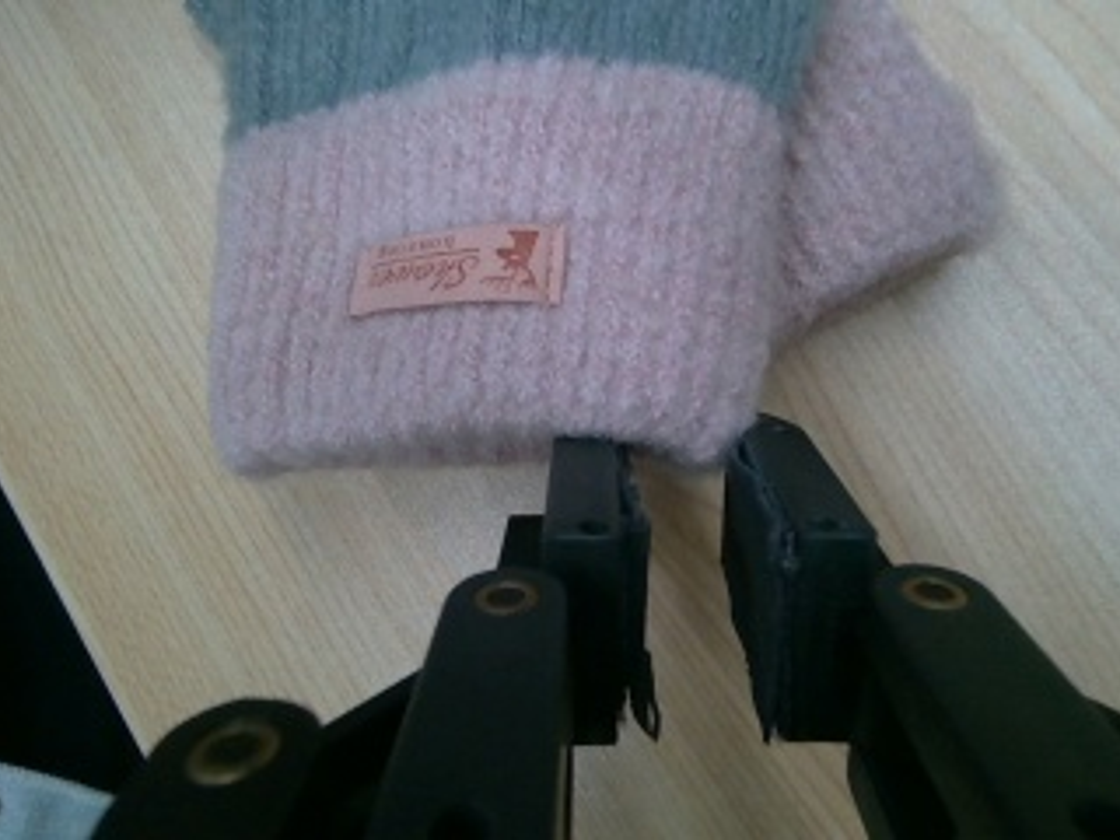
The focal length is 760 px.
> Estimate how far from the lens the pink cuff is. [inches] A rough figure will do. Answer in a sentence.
Measured from the camera, the pink cuff is 4 inches away.
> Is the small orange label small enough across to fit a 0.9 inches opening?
Yes.
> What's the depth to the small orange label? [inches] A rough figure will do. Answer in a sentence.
Looking through the camera, the small orange label is about 4 inches away.
